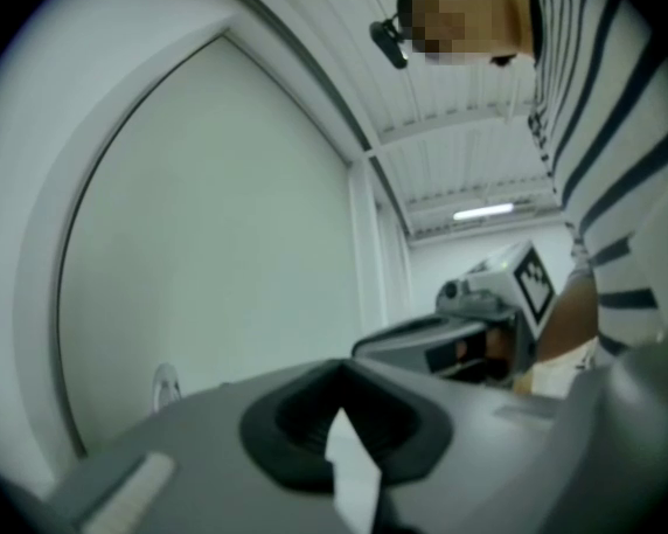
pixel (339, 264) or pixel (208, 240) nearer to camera Pixel (208, 240).
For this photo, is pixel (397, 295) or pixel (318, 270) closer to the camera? Pixel (318, 270).
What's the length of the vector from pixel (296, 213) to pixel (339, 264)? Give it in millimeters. 463 mm.
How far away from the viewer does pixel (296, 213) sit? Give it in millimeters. 852 mm.
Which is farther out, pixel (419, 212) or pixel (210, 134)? Pixel (419, 212).
